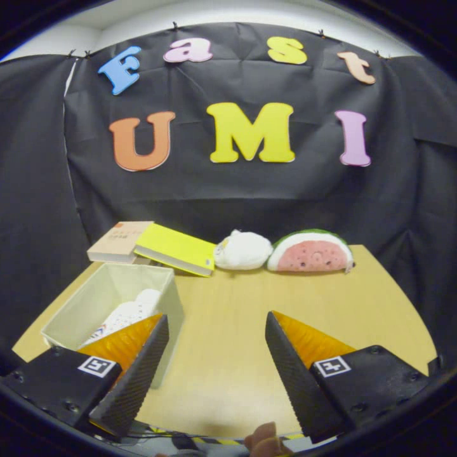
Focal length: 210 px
**To find the watermelon-slice plush in the image after spotting the yellow book @ (176,249), should I look right or left?**
right

**Would swinging the camera left bring the open pale storage box @ (94,303) closer to the middle of the image?**
yes

**To separate the tan book @ (119,240) from the watermelon-slice plush by inserting the gripper between them, on which side of the tan book @ (119,240) does it enter in the image, right or left?**
right

**If you stood in front of the camera looking at it, would the tan book @ (119,240) be on your right?**
yes

**Which side edge, right or left, would the open pale storage box @ (94,303) leave the frame through if it took the shortest horizontal path out?**
left

